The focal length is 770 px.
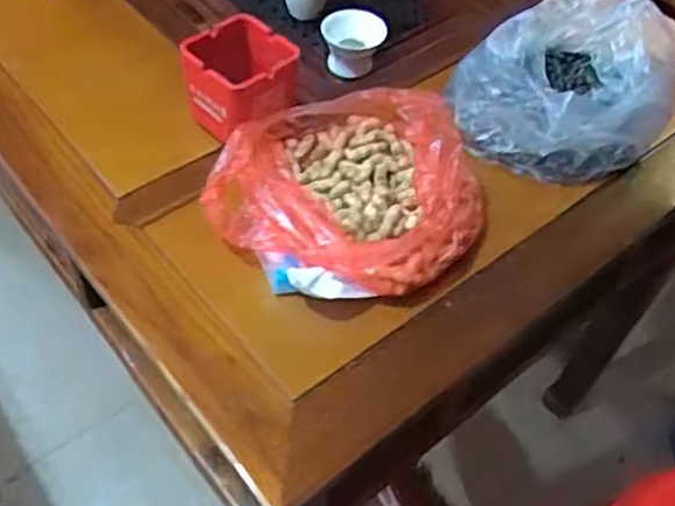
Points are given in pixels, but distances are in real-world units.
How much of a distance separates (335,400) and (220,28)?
42.0 cm

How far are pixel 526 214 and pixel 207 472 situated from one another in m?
0.430

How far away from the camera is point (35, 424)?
1.482 metres

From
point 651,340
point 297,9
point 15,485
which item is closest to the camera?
point 297,9

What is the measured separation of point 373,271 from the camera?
698mm

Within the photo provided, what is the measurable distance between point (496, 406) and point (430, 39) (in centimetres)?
90.8

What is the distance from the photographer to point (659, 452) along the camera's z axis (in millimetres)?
1476

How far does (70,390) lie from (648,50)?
3.996 ft

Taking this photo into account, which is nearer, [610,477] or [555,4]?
[555,4]

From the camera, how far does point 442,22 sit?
1068 millimetres

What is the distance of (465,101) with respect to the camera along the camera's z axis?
2.827 feet

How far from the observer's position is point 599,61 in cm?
89.9

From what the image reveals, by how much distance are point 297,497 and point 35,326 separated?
121.5 centimetres

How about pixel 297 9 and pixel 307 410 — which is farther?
pixel 297 9

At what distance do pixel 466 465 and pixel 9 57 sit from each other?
119.8cm

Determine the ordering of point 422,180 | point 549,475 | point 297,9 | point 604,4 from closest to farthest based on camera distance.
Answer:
1. point 422,180
2. point 604,4
3. point 297,9
4. point 549,475

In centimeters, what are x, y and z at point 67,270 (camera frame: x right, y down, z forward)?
(-33.6, 2.2, 94.1)

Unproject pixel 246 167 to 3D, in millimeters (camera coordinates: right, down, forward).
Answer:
(-87, -82, 734)

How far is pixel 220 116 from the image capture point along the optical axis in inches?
31.76

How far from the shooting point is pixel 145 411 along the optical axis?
1476 mm

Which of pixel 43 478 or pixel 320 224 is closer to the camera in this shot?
pixel 320 224

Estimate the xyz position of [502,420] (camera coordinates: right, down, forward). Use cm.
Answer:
(35.6, 36.0, 165.4)

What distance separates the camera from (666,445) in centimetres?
147.5
